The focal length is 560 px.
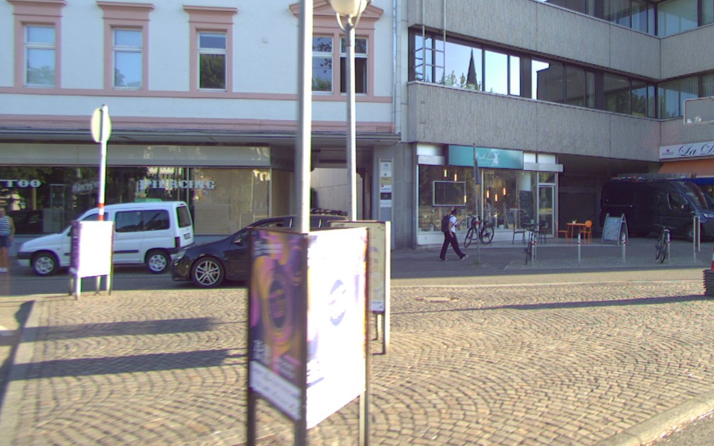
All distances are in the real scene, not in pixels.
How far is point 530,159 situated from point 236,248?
14069mm

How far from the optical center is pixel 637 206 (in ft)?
76.6

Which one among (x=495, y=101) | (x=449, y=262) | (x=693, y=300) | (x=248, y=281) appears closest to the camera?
(x=693, y=300)

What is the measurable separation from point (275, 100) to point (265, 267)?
8.79 metres

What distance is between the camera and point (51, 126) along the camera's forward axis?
1853 cm

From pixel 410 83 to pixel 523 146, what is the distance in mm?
5484

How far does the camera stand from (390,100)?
62.7 feet

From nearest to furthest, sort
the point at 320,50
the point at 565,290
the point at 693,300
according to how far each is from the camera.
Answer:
the point at 320,50, the point at 693,300, the point at 565,290

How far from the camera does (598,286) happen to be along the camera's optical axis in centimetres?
1007

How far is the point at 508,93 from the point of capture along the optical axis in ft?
67.8

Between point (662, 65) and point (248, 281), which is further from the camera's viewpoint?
point (662, 65)

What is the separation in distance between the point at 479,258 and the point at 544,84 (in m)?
16.3

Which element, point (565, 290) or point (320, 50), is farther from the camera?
point (565, 290)

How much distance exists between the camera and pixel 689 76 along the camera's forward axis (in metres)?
25.3

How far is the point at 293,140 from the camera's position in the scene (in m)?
18.8

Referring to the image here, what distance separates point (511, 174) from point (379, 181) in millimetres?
8471

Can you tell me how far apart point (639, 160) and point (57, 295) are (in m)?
25.4

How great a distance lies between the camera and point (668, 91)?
2635cm

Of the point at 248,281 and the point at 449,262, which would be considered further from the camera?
the point at 449,262

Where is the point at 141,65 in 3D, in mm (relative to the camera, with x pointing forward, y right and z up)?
(18743, -7019, 4991)

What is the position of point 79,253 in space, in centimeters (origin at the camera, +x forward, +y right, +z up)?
(959, -454, -48)

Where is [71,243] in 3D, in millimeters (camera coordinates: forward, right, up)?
(10019, -4869, -317)

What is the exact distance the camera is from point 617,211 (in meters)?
24.2
